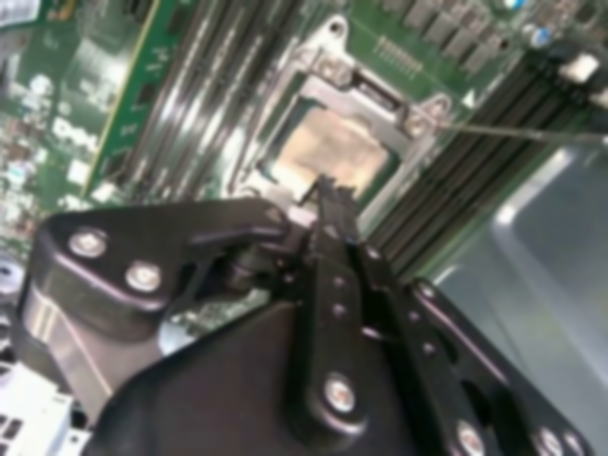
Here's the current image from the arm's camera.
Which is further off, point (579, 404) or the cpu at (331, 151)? The cpu at (331, 151)
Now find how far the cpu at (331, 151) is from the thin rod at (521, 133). 86 millimetres
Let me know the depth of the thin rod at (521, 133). 174 millimetres
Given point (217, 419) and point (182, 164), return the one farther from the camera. Point (182, 164)
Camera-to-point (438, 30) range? 147 millimetres
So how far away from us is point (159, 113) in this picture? 164 millimetres
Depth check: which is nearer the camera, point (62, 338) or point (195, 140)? Point (62, 338)
